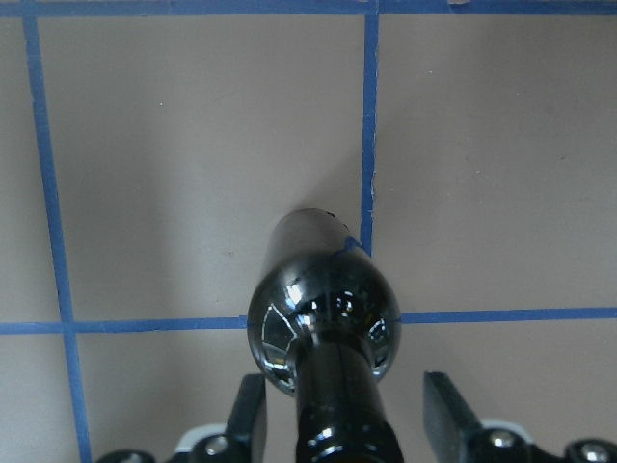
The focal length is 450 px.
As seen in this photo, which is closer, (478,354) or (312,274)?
(312,274)

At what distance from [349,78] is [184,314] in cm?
22.5

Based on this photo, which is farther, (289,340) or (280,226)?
(280,226)

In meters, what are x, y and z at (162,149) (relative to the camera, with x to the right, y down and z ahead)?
(-0.113, -0.059, 0.332)

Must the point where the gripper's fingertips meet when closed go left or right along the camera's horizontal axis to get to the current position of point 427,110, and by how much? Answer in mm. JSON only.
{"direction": "right", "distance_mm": 74}

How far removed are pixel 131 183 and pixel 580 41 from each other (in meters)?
0.352

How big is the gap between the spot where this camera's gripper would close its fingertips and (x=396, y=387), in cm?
24.4

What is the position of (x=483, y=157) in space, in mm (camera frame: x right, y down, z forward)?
(131, -55, 344)

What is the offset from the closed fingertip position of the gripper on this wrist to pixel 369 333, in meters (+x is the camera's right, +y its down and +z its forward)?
(0.013, -0.016, 0.028)

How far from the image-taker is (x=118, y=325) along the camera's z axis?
0.361 meters

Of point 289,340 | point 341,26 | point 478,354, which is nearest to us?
point 289,340

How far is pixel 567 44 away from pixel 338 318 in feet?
0.944

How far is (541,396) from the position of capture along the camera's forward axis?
39.1 centimetres

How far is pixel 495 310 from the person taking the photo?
1.219 ft

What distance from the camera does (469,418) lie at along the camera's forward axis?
0.401 feet

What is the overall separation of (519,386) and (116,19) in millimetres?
433

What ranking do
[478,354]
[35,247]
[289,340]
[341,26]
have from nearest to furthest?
[289,340], [341,26], [35,247], [478,354]

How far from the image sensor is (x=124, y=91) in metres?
0.323

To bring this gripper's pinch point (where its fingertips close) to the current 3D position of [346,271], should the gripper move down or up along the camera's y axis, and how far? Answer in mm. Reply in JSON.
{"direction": "up", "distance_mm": 41}

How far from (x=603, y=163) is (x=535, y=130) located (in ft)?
0.205

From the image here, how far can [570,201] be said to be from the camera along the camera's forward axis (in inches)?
13.94

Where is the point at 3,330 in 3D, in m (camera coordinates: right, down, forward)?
(-0.251, 0.082, 0.358)

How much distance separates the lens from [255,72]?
1.062 ft

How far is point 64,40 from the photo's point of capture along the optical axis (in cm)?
31.4

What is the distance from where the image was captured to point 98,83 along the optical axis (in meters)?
0.321

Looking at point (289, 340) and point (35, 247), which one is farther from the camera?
point (35, 247)

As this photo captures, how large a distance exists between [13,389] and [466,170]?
411 mm
